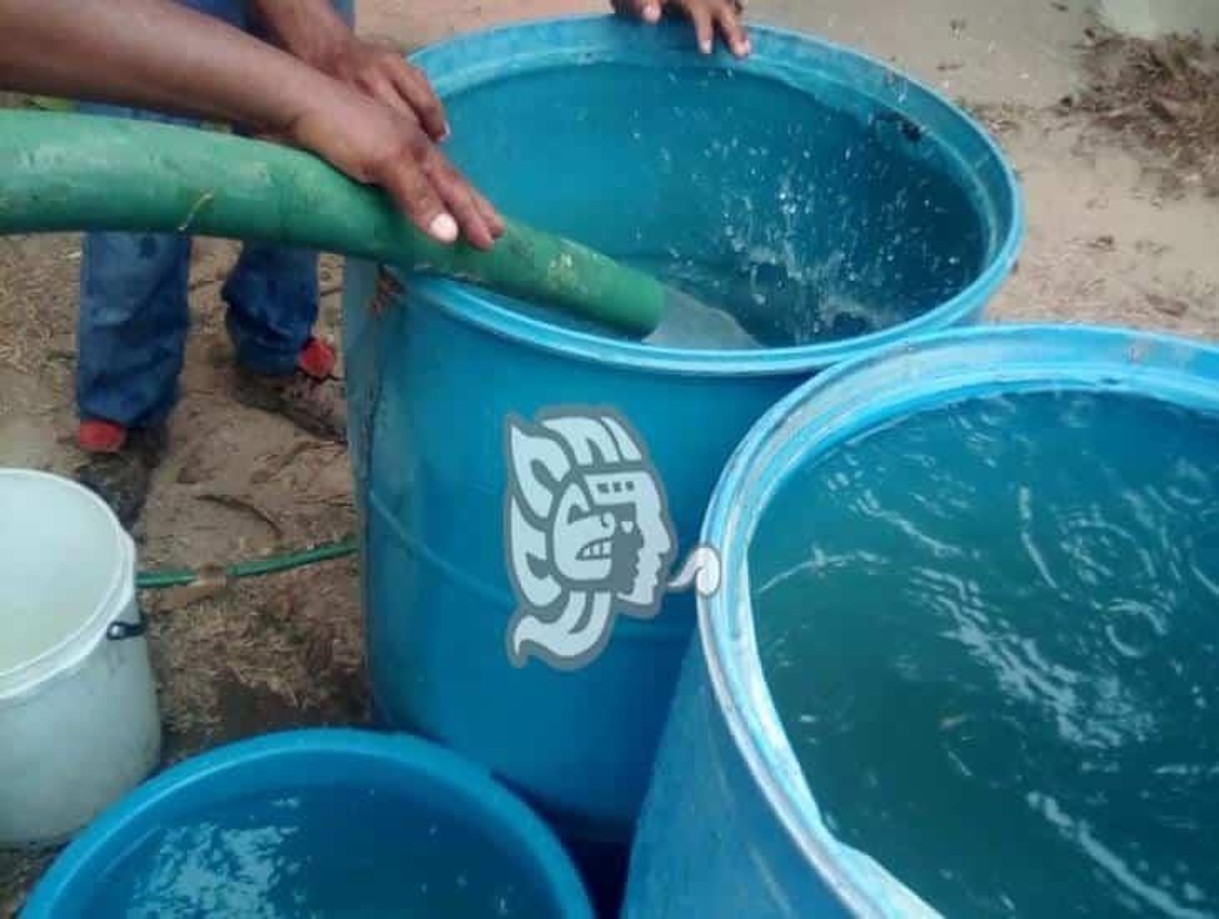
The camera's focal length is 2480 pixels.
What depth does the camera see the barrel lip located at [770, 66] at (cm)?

Approximately 255.3 cm

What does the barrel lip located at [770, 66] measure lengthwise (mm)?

Approximately 623 mm

